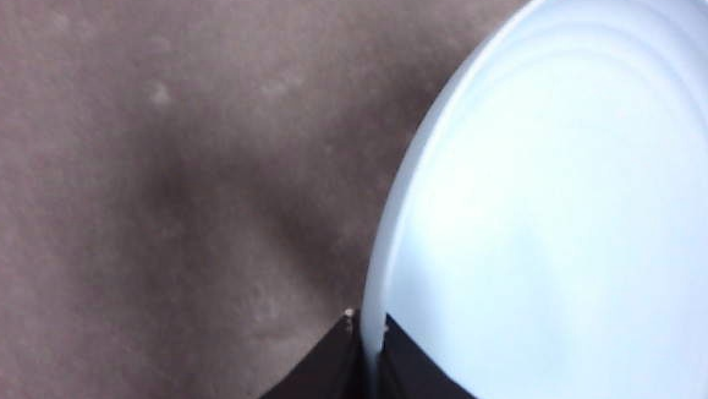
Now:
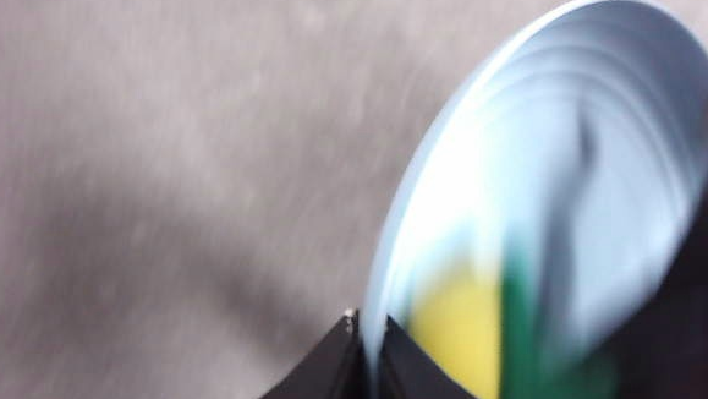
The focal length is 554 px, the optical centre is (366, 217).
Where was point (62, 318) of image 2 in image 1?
[355, 198]
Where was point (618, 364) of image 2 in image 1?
out of view
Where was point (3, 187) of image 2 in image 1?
[312, 85]
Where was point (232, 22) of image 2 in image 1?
out of view
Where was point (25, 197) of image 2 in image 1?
[328, 95]
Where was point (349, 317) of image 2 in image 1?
on the gripper
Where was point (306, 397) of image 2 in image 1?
on the gripper
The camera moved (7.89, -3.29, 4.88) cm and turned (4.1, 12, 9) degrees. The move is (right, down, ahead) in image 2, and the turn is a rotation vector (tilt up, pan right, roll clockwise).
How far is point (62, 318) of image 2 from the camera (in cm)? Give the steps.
Match in image 1: (355, 198)
Lens distortion: small
With the camera's turn undone = (355, 198) rotated by (-4.1, -12, -9) degrees = (237, 249)
Shift in x = 237 - 62 = 175 px
Pixels from centre = 237 - 366 = -129 px
Depth = (focal length * move right - pixels from centre * move ahead) / shift = (554 * 7.89 - (-129) * 4.88) / 175 = (4371.06 - (-629.52)) / 175 = 5000.58 / 175 = 28.6 cm
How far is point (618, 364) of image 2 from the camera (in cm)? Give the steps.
Match in image 1: out of view, so can't triangulate
Estimated depth ~ 19.5 cm
